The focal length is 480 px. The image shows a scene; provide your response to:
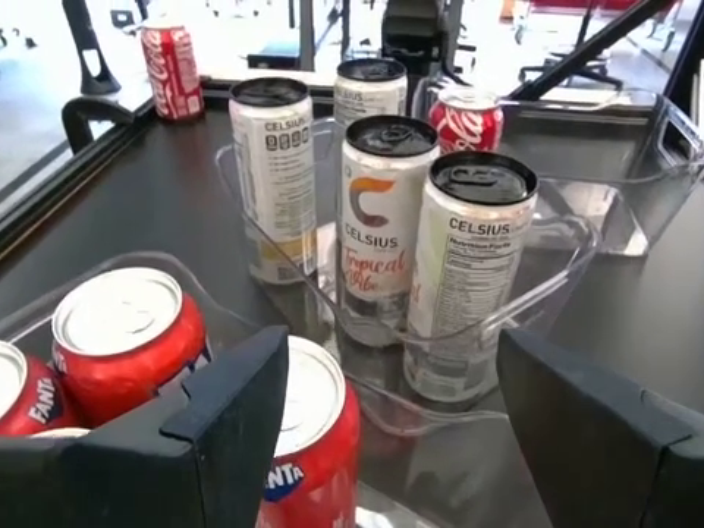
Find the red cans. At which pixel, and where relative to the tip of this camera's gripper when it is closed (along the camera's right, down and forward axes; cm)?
[118,338], offset (-10.9, 1.1, 9.0)

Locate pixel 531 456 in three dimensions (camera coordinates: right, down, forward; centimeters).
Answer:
(3.4, 3.7, 9.0)

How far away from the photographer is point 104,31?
3841 millimetres

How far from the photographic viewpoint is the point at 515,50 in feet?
11.59

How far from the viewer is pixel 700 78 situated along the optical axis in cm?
60.2

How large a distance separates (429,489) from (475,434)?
0.164 feet

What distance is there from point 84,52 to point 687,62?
11.572 feet

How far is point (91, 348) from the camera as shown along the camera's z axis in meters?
0.20

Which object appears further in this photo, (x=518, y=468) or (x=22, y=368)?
(x=518, y=468)

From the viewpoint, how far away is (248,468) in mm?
79

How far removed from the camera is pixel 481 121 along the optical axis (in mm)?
401

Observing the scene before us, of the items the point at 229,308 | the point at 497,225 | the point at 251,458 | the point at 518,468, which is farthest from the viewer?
the point at 229,308

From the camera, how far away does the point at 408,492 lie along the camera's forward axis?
27.6cm

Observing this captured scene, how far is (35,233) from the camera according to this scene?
0.47m

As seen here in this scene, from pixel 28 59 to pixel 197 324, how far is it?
15.521 ft

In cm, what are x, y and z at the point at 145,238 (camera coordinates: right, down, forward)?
(-20.5, -2.5, 46.9)

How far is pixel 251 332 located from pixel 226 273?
80 millimetres

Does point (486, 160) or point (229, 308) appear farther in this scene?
point (229, 308)
